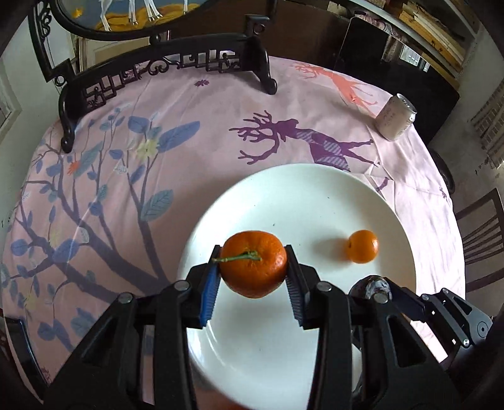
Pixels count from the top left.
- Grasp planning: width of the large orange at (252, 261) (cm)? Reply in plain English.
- The estimated width of the large orange at (252, 261) is 3.8 centimeters.
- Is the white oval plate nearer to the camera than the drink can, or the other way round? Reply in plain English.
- Between the drink can and the white oval plate, the one closer to the camera is the white oval plate.
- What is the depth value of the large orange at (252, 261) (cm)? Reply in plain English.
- Seen from the camera, the large orange at (252, 261) lies at a depth of 9.5 centimeters.
